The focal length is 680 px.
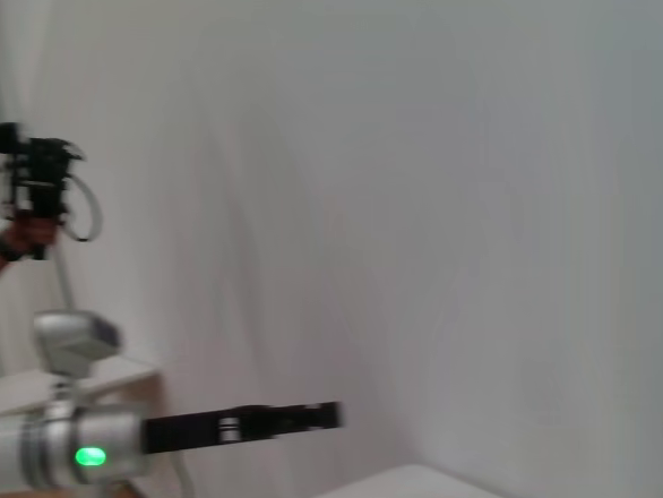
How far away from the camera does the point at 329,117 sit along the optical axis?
2.799 feet

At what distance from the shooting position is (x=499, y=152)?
631mm

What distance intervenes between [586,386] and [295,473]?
66.5 centimetres

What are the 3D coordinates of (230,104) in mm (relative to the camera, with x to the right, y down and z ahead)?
(-159, -227, 1080)

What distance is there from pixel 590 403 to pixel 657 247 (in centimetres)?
16.0

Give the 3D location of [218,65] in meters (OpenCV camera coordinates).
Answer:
(-0.177, -0.289, 1.083)

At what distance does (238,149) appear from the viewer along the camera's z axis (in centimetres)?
108.8

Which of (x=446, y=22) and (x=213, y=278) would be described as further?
(x=213, y=278)

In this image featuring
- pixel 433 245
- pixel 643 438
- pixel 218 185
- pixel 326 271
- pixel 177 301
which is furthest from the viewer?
pixel 177 301

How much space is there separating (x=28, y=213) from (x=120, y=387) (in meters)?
0.829

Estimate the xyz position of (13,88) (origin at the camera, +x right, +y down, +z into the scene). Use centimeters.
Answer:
(-117.5, -59.1, 255.5)

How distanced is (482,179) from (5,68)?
2461 mm

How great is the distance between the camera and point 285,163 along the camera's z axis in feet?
3.174

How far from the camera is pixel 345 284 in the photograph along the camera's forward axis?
0.897 meters

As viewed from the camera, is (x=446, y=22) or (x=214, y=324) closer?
(x=446, y=22)

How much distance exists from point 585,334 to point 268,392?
689 millimetres

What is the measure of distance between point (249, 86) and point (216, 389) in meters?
0.658

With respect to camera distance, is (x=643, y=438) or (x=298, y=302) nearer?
(x=643, y=438)

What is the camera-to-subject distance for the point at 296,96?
2.981 ft

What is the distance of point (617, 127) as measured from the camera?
527mm

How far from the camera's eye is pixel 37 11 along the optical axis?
6.571ft

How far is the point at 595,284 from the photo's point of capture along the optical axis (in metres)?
0.572

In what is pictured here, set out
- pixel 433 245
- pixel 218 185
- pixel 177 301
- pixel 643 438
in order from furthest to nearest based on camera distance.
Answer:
pixel 177 301
pixel 218 185
pixel 433 245
pixel 643 438
